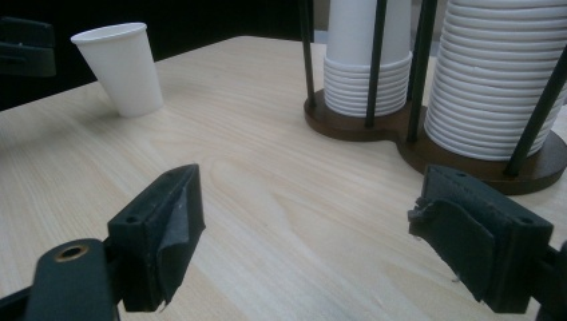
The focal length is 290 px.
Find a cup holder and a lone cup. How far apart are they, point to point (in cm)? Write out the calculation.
Cup holder: at (427, 151), depth: about 20.4 cm
Lone cup: at (123, 66), depth: about 30.3 cm
Difference across the image: about 28.4 cm
Depth difference = 30.3 - 20.4 = 9.9 cm
Total distance = sqrt(difference across the image^2 + depth difference^2) = sqrt(28.4^2 + 9.9^2) = 30.1 cm
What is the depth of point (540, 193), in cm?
17.6
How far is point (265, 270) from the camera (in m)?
0.15
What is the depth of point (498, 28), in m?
0.15
